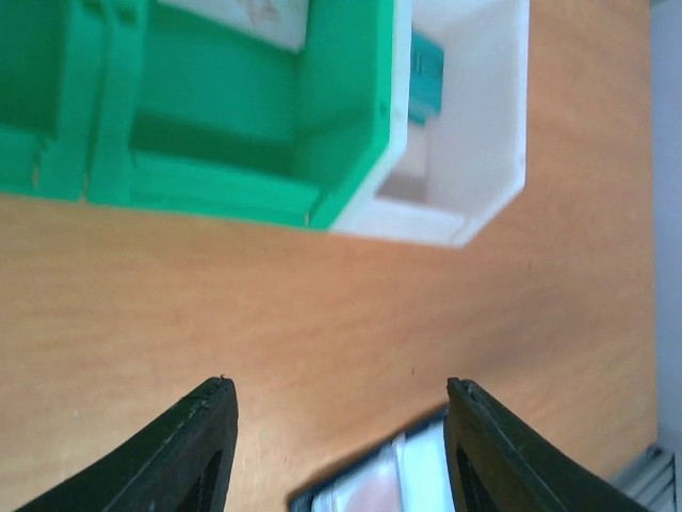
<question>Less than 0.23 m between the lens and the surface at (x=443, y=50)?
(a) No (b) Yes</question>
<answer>(a) No</answer>
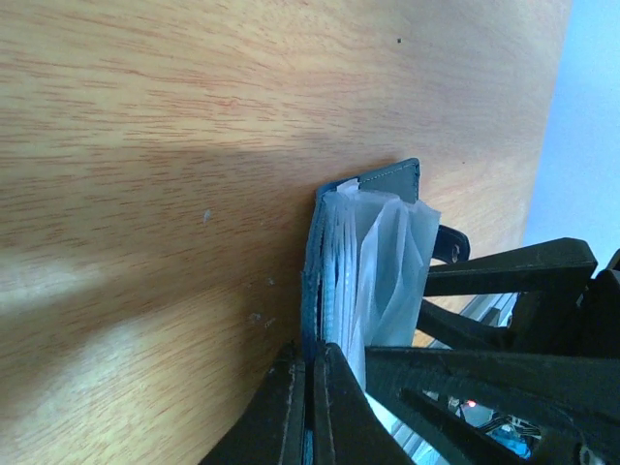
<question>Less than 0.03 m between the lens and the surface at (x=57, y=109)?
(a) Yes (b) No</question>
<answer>(b) No</answer>
